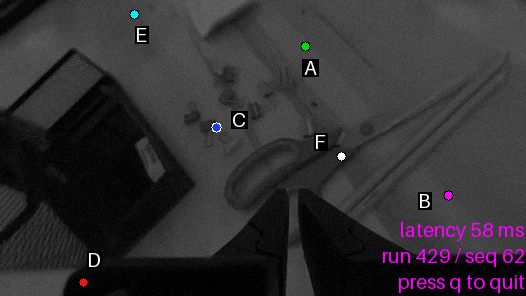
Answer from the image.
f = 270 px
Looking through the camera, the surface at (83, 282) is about 3.6 cm away.
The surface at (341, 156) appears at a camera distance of 19.7 cm.
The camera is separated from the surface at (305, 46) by 25.0 cm.
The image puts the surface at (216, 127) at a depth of 24.8 cm.
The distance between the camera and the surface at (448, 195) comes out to 16.9 cm.
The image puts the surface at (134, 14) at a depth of 37.0 cm.
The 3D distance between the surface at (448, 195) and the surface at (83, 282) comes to 19.5 cm.
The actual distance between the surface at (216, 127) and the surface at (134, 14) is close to 24.9 cm.
